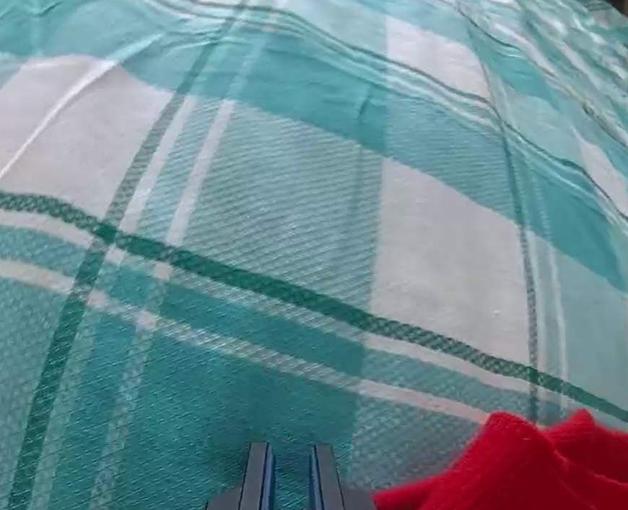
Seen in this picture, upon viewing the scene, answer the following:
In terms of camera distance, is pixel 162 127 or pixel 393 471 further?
pixel 162 127

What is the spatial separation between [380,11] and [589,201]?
7.74 inches

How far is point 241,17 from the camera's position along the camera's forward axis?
0.221 metres

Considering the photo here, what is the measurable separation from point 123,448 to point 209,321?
4.4cm

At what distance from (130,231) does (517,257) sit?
165mm

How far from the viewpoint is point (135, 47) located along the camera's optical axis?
0.180 meters

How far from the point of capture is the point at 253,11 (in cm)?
23.0

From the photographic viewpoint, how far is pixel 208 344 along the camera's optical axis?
122mm

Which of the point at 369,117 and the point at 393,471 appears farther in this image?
the point at 369,117

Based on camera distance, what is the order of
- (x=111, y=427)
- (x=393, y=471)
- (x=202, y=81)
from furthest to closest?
1. (x=202, y=81)
2. (x=393, y=471)
3. (x=111, y=427)

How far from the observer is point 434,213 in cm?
18.6

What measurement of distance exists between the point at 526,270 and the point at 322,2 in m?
0.212

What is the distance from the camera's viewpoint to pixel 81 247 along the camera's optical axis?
0.122 m

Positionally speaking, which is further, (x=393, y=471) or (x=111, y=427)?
(x=393, y=471)

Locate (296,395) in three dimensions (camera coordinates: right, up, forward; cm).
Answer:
(-0.5, -4.0, 12.4)

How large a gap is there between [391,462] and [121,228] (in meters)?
0.111

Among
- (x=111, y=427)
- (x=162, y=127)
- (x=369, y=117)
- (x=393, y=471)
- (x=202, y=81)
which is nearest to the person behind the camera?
(x=111, y=427)

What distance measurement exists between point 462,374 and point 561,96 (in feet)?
1.174

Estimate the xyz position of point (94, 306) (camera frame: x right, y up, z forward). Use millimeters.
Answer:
(-62, -13, 114)

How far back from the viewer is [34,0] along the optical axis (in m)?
0.184

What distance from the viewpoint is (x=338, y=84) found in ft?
0.694

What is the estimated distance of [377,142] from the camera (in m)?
0.196

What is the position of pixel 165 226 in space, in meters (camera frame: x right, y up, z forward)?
(-0.047, 0.010, 0.137)
